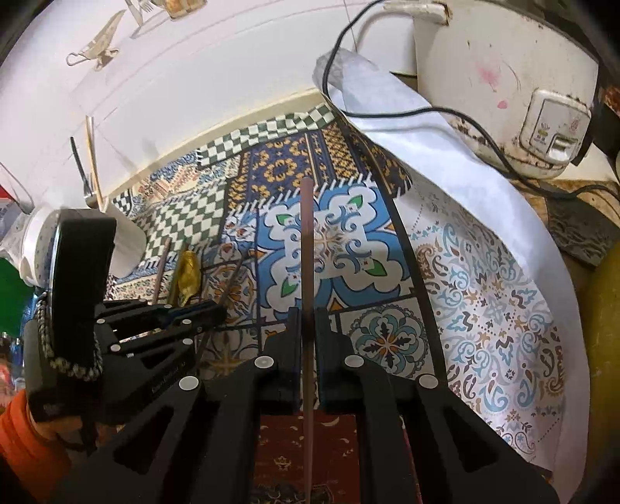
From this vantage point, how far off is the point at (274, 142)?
About 31 cm

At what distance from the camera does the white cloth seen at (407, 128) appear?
About 22 cm

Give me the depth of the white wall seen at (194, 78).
About 25 cm

